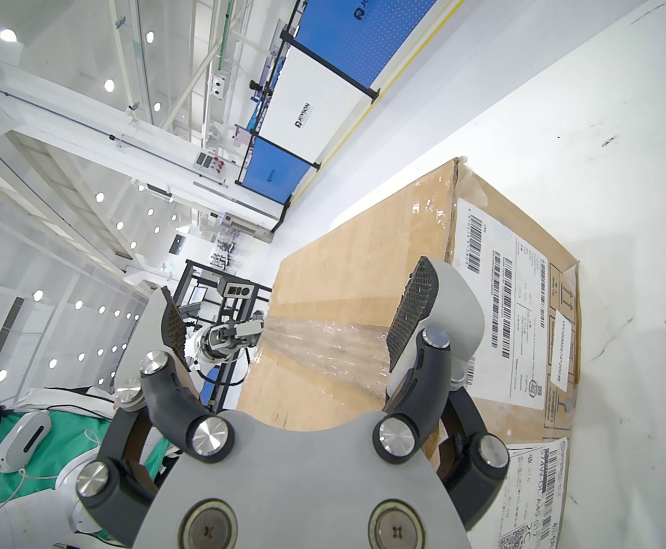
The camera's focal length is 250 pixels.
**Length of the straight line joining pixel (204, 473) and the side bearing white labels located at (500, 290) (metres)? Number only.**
0.157

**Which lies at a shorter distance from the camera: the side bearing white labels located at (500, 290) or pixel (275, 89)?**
side bearing white labels located at (500, 290)

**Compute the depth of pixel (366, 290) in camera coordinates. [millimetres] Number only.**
179

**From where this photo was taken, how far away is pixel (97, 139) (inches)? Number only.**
133.3

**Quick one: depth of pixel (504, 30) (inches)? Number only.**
48.1

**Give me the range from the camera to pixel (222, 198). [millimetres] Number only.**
4243

